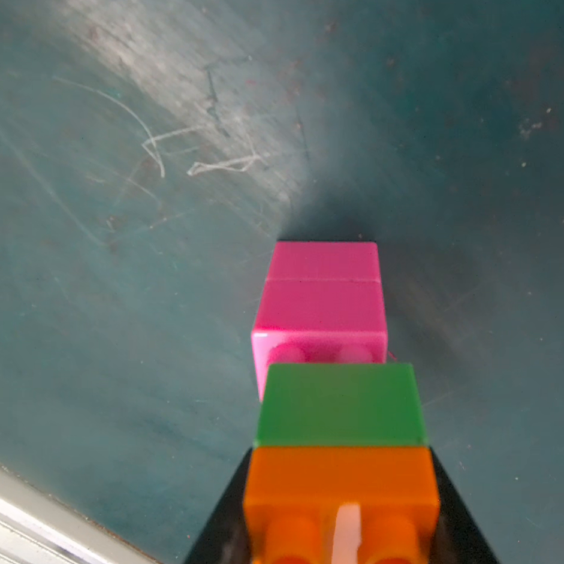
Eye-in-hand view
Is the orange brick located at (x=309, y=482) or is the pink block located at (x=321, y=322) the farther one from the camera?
pink block
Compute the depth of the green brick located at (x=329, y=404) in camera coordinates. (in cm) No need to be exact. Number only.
8
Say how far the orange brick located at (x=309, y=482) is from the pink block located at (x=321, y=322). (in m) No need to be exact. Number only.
0.04
